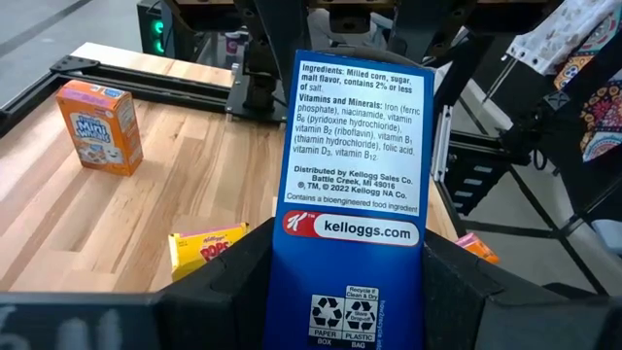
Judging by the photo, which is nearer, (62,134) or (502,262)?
(62,134)

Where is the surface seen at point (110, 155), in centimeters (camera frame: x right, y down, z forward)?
(-28.5, -3.2, 43.9)

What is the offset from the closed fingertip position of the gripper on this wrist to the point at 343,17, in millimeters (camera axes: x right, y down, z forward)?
(6, -102, 53)

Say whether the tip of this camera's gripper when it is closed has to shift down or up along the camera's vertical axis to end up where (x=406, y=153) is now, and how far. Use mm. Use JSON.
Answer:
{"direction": "up", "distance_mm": 26}

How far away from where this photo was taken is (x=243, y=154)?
0.56 metres

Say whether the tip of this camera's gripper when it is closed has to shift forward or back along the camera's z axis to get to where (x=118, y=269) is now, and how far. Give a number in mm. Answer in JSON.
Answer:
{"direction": "forward", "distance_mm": 257}

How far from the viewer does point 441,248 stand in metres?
0.08

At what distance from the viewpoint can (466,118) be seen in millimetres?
3000

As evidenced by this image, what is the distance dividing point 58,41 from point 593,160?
3.87m

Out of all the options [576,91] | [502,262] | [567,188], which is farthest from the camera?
[567,188]

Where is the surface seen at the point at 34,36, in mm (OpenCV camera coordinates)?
(-2006, -1017, 2248)

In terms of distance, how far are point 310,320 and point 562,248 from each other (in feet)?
8.16

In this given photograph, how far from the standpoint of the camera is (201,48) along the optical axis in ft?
7.46

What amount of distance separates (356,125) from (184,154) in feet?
1.62

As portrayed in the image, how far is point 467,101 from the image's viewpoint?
3.26 meters

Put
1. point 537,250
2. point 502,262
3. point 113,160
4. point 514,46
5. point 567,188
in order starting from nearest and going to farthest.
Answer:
point 113,160
point 502,262
point 537,250
point 567,188
point 514,46

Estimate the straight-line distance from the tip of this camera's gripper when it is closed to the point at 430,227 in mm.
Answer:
473

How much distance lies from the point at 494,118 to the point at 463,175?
9.295ft

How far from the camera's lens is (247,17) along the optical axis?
141mm

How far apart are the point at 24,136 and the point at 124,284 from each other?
315 mm

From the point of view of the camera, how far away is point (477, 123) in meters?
2.98

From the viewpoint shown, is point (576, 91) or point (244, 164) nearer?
point (244, 164)

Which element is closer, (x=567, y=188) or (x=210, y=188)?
(x=210, y=188)

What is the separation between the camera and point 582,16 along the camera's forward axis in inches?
94.13

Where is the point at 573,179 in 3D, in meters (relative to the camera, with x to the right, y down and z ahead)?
(1.900, 0.013, 2.266)

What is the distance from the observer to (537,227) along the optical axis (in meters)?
2.06

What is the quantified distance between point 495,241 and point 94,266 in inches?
79.88
